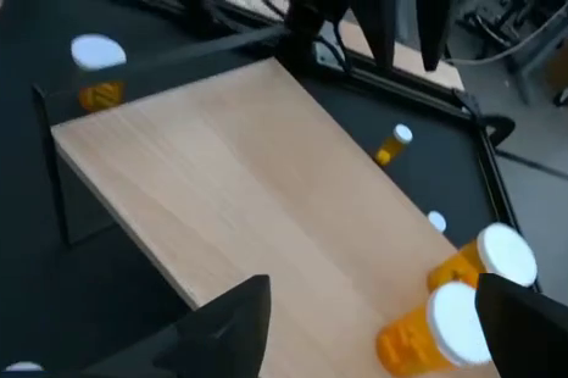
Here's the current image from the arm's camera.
(1) Does the TCP fall short of the white cap located at (x=507, y=256) after 90 mm along its heading? Write 1 for yes and 0 for no.
Solution: 1
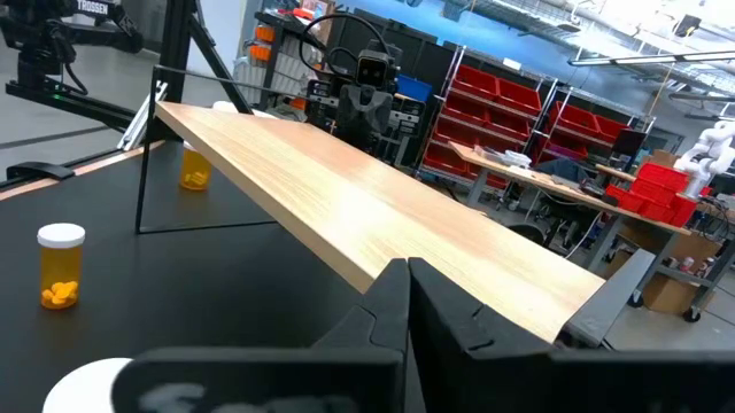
(2) Does the TCP fall short of the white cap located at (x=60, y=235) after 70 mm along its heading? Write 1 for yes and 0 for no.
Solution: 1
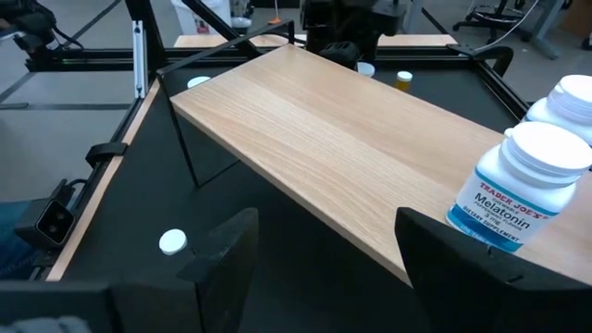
(3) Does the TCP fall short of the white cap located at (x=173, y=239) after 80 mm along its heading? Write 1 for yes and 0 for no.
Solution: 1
